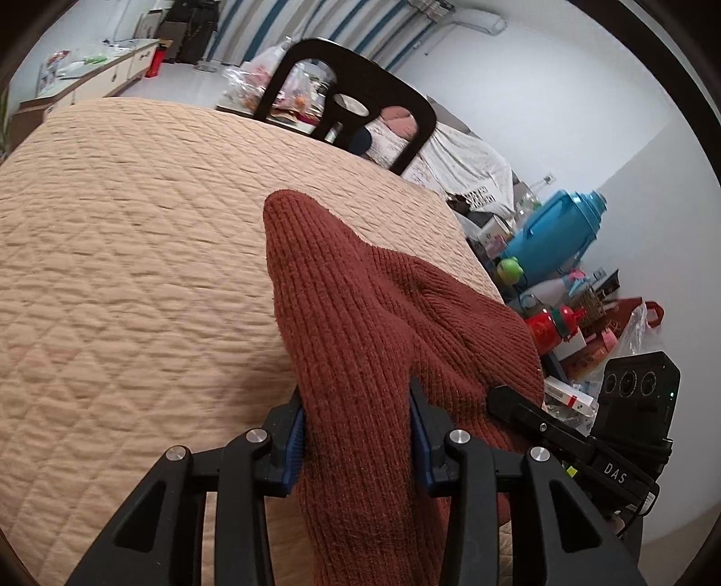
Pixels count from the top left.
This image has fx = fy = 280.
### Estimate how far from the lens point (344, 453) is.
8.3 centimetres

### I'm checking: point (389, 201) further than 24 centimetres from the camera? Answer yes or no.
yes

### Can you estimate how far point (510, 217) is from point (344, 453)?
187.5 centimetres

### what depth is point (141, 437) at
11.3 centimetres

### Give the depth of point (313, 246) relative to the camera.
12.5 centimetres

